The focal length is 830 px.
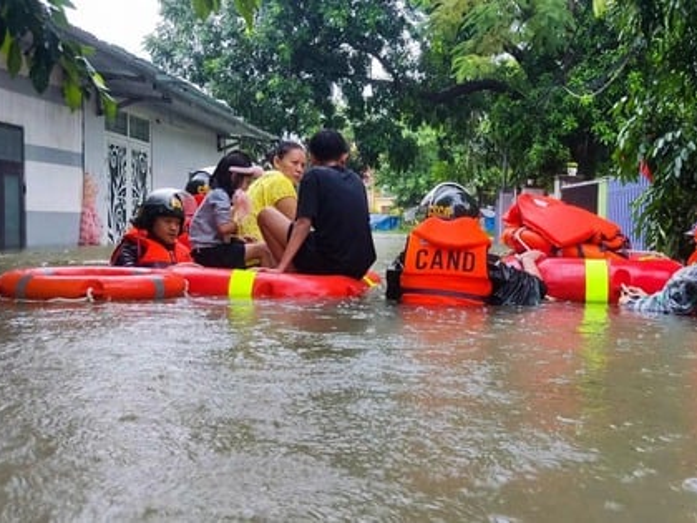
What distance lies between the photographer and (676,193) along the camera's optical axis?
808cm

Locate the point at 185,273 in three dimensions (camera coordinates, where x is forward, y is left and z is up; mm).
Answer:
(5954, 1166, -83)

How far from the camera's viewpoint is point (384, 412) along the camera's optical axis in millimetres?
2525

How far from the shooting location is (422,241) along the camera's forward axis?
18.1 feet

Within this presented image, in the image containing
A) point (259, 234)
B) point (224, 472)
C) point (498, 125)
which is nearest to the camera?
point (224, 472)

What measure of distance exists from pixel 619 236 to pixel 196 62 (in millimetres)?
16567

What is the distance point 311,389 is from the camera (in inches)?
112

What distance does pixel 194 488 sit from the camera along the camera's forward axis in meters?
1.84

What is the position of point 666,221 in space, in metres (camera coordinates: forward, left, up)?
(8.39, -3.25, 0.41)

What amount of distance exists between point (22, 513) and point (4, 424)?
2.30ft

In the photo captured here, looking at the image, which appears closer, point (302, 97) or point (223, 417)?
point (223, 417)

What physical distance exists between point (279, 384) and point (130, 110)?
1521cm

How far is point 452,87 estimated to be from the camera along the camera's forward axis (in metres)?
20.4

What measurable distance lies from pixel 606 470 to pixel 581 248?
4742 mm

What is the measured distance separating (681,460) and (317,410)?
104 cm

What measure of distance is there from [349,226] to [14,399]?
3645 millimetres

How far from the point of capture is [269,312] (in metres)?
4.99

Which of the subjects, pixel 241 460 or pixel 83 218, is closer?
pixel 241 460

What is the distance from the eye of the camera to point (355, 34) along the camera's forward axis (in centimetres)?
1971

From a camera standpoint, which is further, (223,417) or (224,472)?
(223,417)

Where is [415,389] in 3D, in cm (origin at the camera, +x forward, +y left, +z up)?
(286, -23, -44)

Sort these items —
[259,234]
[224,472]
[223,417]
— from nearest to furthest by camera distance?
[224,472] < [223,417] < [259,234]

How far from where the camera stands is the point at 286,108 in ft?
66.4
